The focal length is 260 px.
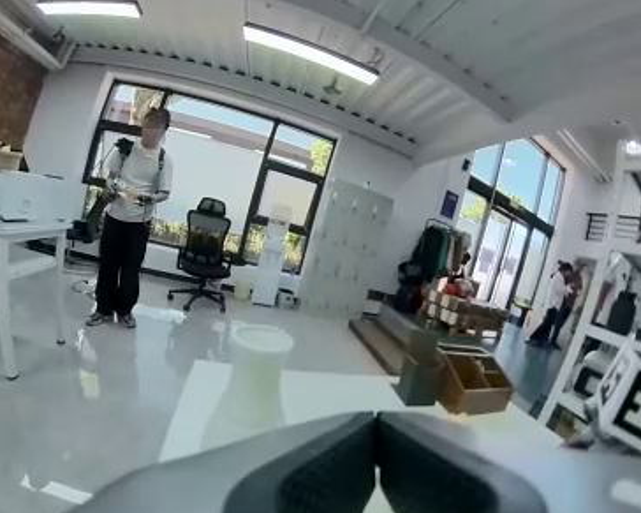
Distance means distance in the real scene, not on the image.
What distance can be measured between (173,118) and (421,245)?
4.089 metres

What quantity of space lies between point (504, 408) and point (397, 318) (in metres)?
3.055

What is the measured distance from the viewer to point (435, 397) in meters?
0.510

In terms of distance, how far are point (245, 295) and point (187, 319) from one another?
1056 mm

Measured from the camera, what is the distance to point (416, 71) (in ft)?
7.238

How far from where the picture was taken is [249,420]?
0.747ft

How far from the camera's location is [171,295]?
2767mm

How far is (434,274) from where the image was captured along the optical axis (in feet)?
12.113

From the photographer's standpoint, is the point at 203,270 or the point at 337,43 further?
the point at 203,270

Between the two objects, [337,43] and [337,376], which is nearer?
[337,376]

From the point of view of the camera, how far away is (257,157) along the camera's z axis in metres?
3.775

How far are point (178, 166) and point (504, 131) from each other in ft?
13.334

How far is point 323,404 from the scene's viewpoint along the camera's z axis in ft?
1.517

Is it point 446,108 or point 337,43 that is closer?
point 337,43

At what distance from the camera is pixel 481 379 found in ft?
1.699

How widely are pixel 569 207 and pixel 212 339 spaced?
6.885m

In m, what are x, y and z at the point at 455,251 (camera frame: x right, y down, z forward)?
(2.074, -0.108, 3.779)

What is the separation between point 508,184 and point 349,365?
15.602 feet

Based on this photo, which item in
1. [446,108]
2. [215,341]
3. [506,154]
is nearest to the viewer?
[215,341]

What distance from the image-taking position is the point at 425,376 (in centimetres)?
50.5

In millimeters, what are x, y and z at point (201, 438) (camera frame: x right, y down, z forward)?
(-175, 246, 316)

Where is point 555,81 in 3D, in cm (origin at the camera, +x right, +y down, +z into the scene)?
(182.2, -150.4, 145.8)

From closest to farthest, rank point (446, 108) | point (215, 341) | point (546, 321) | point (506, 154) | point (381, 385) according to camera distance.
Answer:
point (381, 385) → point (215, 341) → point (446, 108) → point (546, 321) → point (506, 154)
